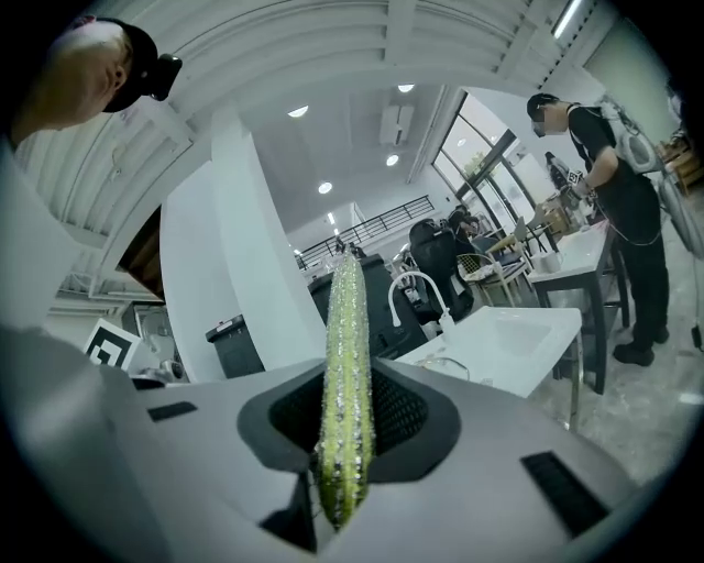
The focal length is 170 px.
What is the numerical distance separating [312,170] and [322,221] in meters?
2.04

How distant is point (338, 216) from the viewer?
21.343ft

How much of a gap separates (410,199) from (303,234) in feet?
15.14

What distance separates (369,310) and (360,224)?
580.6 centimetres

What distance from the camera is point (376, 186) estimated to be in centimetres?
621.4

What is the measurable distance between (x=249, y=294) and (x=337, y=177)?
6.31m

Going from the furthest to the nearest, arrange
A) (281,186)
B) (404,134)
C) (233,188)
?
(281,186) > (404,134) > (233,188)

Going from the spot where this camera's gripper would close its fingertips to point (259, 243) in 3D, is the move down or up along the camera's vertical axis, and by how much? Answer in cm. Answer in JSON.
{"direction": "up", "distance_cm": 18.1}

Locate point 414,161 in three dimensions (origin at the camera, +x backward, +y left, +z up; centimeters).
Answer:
(-527.7, -228.2, 433.4)

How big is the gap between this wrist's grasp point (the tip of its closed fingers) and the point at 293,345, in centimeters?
50.8

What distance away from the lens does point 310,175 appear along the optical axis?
5.17 meters

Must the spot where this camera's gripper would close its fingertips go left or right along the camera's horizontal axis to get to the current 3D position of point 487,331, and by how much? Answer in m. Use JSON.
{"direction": "right", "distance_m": 0.562}

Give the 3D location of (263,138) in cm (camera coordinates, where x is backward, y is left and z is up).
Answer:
(-332.9, 240.4, 370.7)

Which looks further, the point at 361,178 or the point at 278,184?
the point at 361,178

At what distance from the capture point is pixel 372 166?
559.5cm

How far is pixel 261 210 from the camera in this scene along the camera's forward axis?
61.4 centimetres

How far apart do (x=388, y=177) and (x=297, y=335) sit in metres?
7.21

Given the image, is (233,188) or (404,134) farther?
(404,134)

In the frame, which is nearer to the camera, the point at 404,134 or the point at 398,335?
the point at 398,335

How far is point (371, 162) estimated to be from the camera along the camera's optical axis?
17.621 ft

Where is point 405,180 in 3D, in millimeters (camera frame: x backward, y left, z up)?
(-6236, -2187, 4022)

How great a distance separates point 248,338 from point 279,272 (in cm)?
62.5

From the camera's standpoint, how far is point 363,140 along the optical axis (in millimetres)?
4390

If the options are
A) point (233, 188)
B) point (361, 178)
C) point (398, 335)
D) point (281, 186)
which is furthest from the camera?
point (361, 178)

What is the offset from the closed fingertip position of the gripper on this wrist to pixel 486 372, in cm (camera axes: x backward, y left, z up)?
(-28.6, -42.5, -24.8)

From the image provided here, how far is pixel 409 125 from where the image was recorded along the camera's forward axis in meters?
4.05

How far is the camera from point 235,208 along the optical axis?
0.62m
